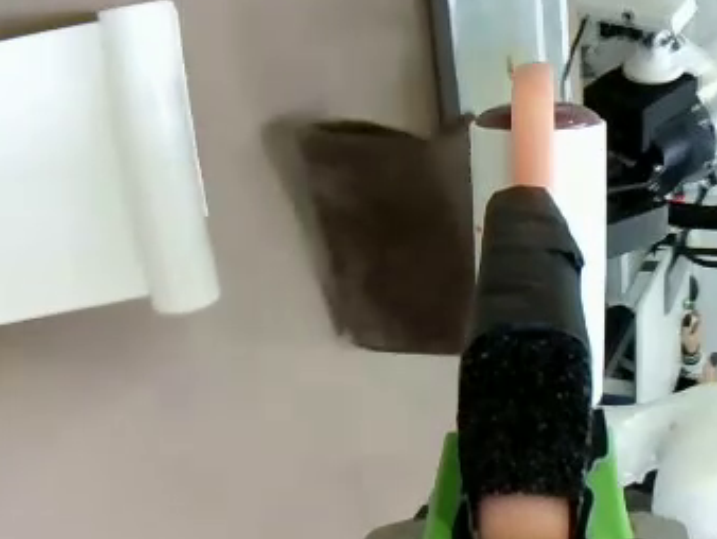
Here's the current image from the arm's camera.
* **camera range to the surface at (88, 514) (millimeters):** 341
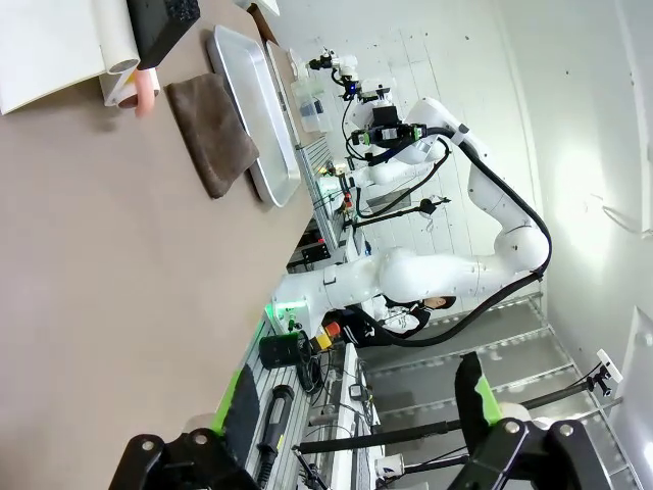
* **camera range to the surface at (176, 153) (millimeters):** 407
